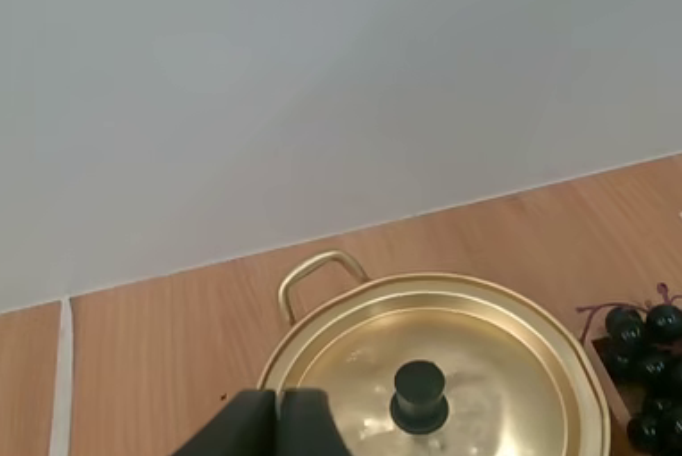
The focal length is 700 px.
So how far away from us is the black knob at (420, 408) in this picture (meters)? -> It's about 0.31 m away.
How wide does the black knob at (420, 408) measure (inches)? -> Best guess: 1 in.
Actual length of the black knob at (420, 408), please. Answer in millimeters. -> Approximately 33 mm.
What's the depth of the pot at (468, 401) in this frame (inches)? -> 13 in from the camera.
